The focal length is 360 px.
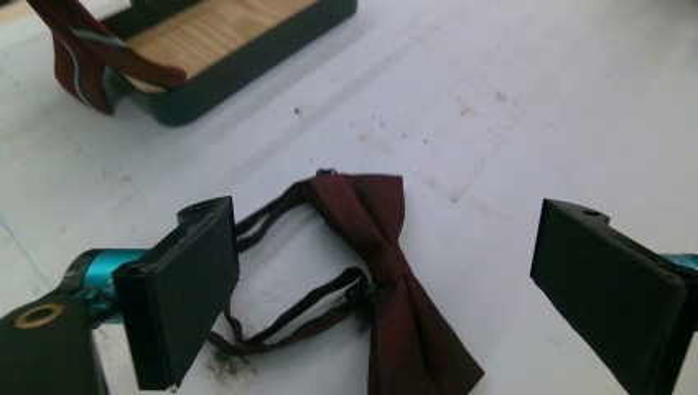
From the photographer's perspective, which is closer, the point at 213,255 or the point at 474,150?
the point at 213,255

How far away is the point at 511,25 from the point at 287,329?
302 mm

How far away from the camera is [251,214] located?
0.20m

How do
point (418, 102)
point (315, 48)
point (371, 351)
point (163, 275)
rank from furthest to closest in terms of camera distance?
point (315, 48) → point (418, 102) → point (371, 351) → point (163, 275)

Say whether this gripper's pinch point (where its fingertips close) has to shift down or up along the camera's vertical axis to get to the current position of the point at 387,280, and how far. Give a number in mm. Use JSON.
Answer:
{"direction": "down", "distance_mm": 32}

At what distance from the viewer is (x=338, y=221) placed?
0.594 ft

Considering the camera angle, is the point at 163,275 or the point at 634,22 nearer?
the point at 163,275

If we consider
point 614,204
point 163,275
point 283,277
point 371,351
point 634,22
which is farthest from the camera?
point 634,22

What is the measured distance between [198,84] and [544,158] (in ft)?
0.74

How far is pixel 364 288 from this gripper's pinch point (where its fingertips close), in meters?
0.08

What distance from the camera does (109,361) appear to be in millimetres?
161

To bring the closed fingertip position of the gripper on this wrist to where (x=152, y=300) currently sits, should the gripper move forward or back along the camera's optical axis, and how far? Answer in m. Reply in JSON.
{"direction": "back", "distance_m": 0.052}

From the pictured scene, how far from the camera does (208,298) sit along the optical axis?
0.08 m

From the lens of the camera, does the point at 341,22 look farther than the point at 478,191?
Yes

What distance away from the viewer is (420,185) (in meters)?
0.22

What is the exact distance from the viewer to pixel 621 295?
6.9cm

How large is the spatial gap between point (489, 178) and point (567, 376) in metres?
0.11

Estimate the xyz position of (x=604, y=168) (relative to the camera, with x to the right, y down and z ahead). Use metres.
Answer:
(0.163, -0.018, 0.226)

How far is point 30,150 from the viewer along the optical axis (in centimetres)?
22.4

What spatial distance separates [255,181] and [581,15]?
1.048ft

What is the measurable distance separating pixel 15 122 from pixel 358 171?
23.0 centimetres

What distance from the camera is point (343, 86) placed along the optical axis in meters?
0.26

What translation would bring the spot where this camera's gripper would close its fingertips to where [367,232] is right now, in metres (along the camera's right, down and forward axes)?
(0.000, 0.010, 0.064)

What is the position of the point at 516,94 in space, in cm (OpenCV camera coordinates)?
(12.2, -7.5, 26.0)

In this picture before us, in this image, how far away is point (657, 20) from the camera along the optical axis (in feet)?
1.02

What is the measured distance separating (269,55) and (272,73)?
0.01 meters

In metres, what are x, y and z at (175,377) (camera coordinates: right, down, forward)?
(-0.033, 0.034, 0.067)
